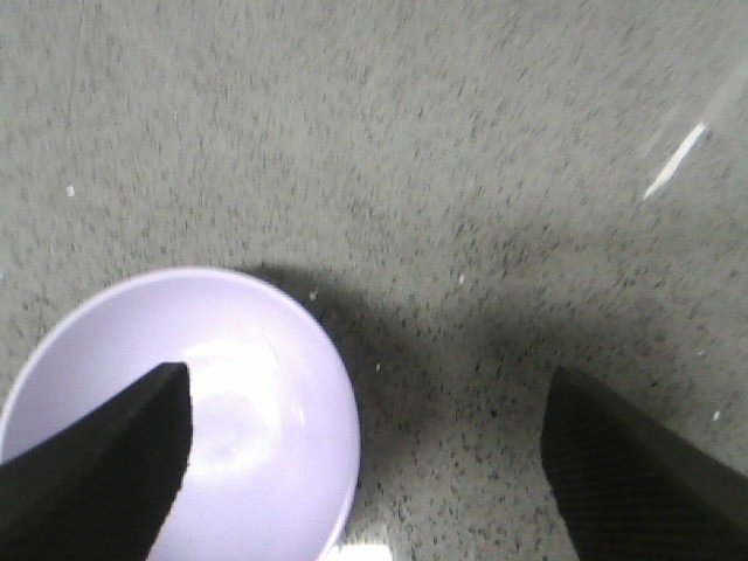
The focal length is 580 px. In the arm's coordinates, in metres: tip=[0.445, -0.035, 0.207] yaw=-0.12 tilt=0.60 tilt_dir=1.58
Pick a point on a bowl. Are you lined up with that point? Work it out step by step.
Bowl: at (269, 485)
Where the gripper would land, going straight down: (395, 403)
Error right in the picture ≈ -0.053 m
Error up in the picture ≈ -0.034 m
Picture right, in the arm's axes = (cos(yaw), sin(yaw)) = (cos(-0.12), sin(-0.12)) = (0.993, -0.120)
Picture up, in the arm's axes = (-sin(yaw), cos(yaw)) = (0.120, 0.993)
Move = error right × picture right + error up × picture up = -0.053 × (0.993, -0.120) + (-0.034) × (0.120, 0.993) = (-0.057, -0.027) m
New position = tip + move = (0.445, -0.035) + (-0.057, -0.027) = (0.388, -0.062) m
Distance to move = √((-0.057)² + (-0.027)²) = 0.063 m
Lined up (within 0.02 m)? 0.063 ≥ 0.02, so no
